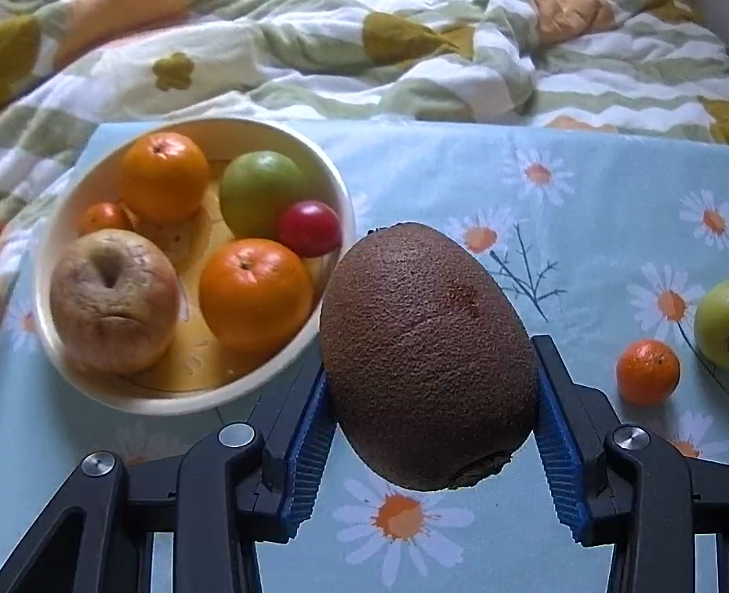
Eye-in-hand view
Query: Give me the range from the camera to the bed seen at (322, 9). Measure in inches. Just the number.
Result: 26.9
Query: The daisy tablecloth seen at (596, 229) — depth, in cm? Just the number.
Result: 29.1
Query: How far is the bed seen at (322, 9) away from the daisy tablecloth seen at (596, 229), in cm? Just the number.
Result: 61.8
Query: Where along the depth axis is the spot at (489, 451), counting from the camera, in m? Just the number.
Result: 0.096
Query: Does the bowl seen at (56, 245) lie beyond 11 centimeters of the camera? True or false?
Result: true
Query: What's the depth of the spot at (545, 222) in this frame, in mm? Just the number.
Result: 294
